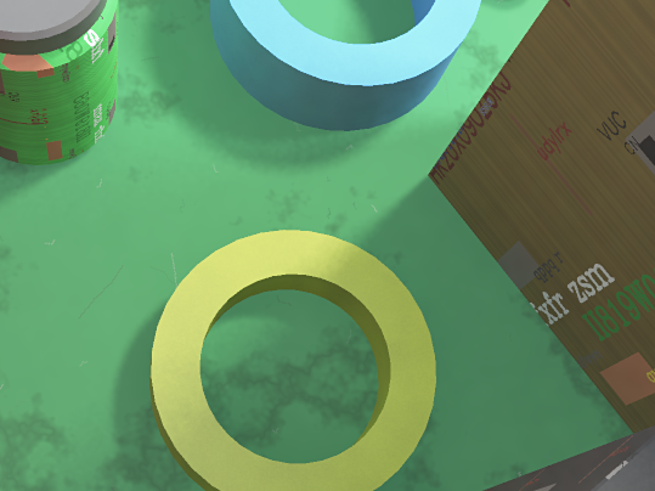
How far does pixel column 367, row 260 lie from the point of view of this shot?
49.9 centimetres

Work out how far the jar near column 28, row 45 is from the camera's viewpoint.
41.0 centimetres

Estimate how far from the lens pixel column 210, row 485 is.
46.4 centimetres

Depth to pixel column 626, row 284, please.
45.4 centimetres

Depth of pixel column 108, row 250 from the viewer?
50.7 centimetres

